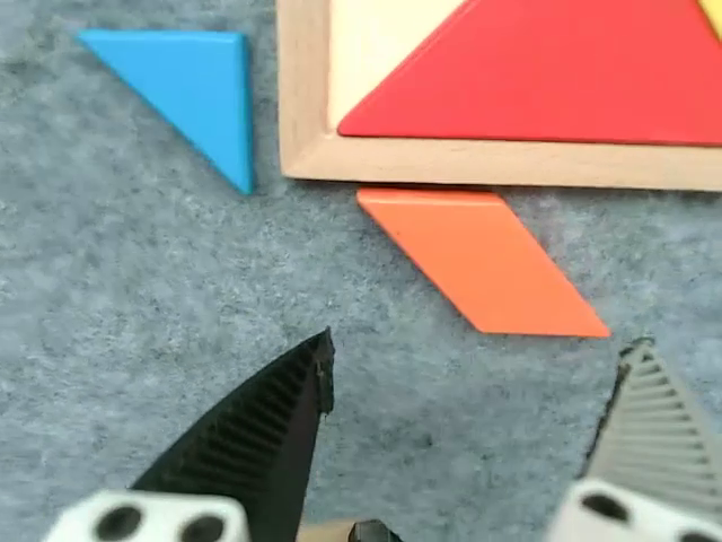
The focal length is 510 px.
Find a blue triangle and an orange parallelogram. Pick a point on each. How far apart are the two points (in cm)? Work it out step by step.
Blue triangle: pixel (186, 92), depth ≈ 10.8 cm
Orange parallelogram: pixel (480, 260), depth ≈ 12.3 cm
Offset in the image plane ≈ 7.5 cm
Depth offset = 12.3 - 10.8 = 1.5 cm
Distance = √(offset in the image plane² + depth offset²) = √(7.5² + 1.5²) = 7.6 cm
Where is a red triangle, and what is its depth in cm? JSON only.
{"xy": [553, 73], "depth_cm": 10.5}
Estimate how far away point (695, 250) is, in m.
0.129
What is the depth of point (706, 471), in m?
0.078
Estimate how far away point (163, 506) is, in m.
0.073
